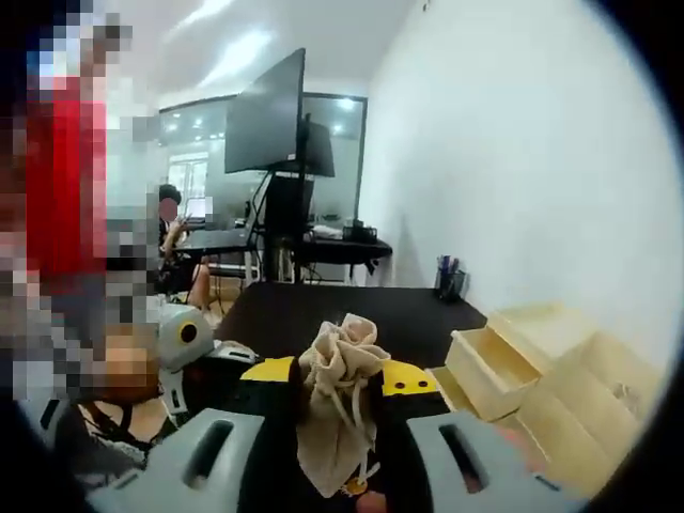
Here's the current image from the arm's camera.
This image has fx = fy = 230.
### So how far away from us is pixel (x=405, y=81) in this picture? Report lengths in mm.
1118 mm

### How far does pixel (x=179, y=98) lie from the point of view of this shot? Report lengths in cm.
193.1 cm

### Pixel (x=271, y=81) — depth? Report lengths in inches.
21.6 in

